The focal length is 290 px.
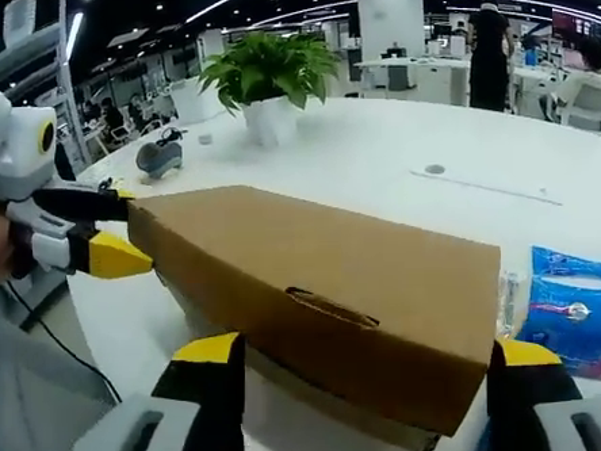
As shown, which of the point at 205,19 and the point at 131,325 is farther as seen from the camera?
the point at 205,19

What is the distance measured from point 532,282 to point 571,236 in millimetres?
204

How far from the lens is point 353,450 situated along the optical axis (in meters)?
0.165

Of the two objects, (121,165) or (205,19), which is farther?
(205,19)

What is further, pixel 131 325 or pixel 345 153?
pixel 345 153

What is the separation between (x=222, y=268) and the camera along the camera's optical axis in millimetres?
127

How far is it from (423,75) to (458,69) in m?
0.410

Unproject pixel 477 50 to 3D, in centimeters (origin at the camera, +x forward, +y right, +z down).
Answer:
(185.7, 152.4, -160.8)

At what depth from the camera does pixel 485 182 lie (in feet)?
1.373

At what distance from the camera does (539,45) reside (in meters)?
3.077

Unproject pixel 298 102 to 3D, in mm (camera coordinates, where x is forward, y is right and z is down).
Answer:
(666, -14, -305)

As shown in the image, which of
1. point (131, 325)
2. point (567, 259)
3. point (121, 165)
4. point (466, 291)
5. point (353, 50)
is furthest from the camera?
point (353, 50)

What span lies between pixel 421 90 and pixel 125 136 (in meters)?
4.825

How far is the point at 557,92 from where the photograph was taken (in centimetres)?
132.9

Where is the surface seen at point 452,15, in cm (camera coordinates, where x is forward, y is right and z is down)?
(431.6, 307.7, -465.2)

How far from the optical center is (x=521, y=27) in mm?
3467

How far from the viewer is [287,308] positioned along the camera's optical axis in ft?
0.339

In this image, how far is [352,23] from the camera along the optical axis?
4.925 metres

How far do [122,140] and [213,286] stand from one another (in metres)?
5.464

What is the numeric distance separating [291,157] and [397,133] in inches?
11.11

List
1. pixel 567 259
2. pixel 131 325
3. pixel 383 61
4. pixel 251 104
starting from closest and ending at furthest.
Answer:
pixel 567 259 < pixel 131 325 < pixel 251 104 < pixel 383 61

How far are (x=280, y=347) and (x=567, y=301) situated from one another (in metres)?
0.222

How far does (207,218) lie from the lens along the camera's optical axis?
186mm
